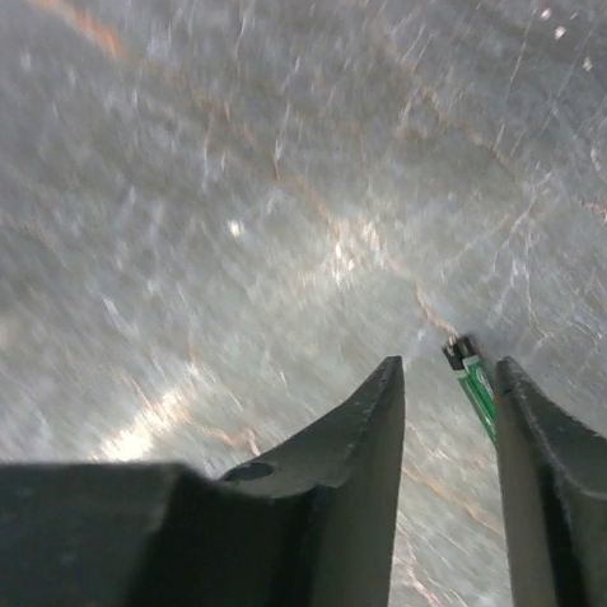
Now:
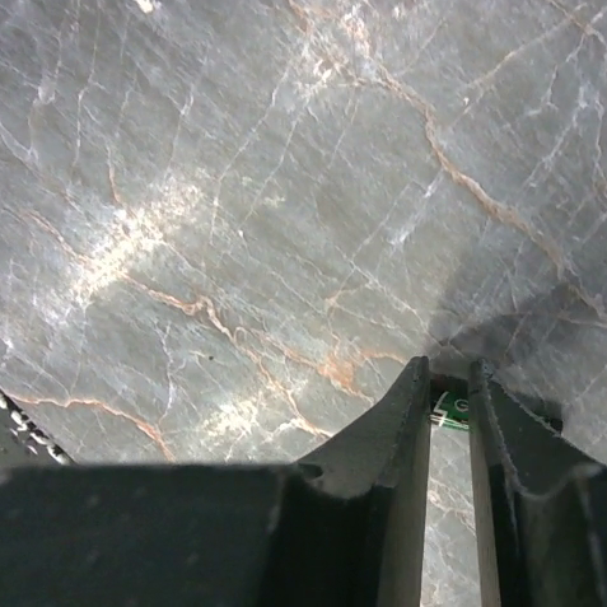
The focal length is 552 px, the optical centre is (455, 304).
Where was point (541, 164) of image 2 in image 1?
[493, 311]
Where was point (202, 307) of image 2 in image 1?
[245, 438]
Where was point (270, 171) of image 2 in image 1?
[309, 330]
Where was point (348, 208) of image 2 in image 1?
[363, 351]
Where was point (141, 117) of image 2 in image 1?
[220, 299]
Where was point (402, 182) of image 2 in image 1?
[401, 331]
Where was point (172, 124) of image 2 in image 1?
[241, 302]
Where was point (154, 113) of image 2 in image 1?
[230, 296]
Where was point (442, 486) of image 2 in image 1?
[440, 587]
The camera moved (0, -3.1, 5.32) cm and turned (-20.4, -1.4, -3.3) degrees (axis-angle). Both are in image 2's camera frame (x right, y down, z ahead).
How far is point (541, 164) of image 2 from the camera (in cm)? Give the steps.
Match in image 1: (493, 311)
Lens distortion: small
With the camera's turn undone = (493, 311) rotated by (20.4, 1.4, 3.3) degrees = (515, 109)
Shift in y = 109 - 164 = -55 px
Pixels from centre = 109 - 304 = -195 px
Depth = (focal length · move down - pixels from centre · move ahead) / shift = (552 · (-3.1) - (-195) · 5.32) / (-55) = (-1711.2 - (-1037.4)) / (-55) = -673.8 / (-55) = 12.3 cm
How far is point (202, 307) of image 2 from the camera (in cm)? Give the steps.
Match in image 1: (245, 438)
Lens distortion: small
With the camera's turn undone = (245, 438) rotated by (20.4, 1.4, 3.3) degrees = (262, 227)
Shift in y = 227 - 307 = -80 px
Pixels from centre = 227 - 304 = -77 px
Depth = (focal length · move down - pixels from centre · move ahead) / shift = (552 · (-3.1) - (-77) · 5.32) / (-80) = (-1711.2 - (-409.64)) / (-80) = -1301.56 / (-80) = 16.3 cm
